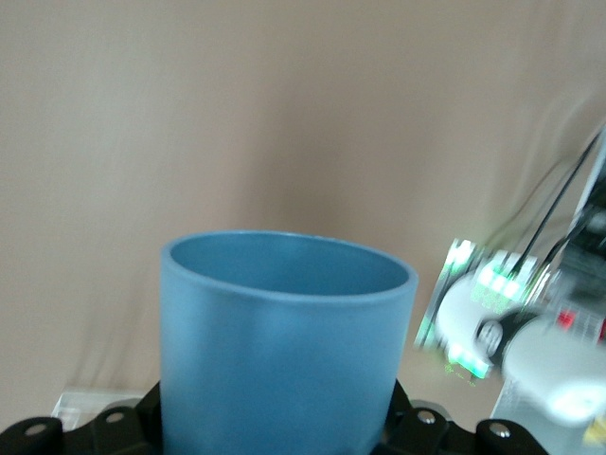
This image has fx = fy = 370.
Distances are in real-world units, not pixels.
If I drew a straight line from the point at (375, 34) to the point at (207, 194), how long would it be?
317 millimetres.

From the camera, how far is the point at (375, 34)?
502 millimetres.

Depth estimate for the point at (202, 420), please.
88 millimetres.

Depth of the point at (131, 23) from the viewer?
416 millimetres.

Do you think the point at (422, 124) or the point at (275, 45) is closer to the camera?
The point at (275, 45).

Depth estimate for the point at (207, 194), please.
488 millimetres.

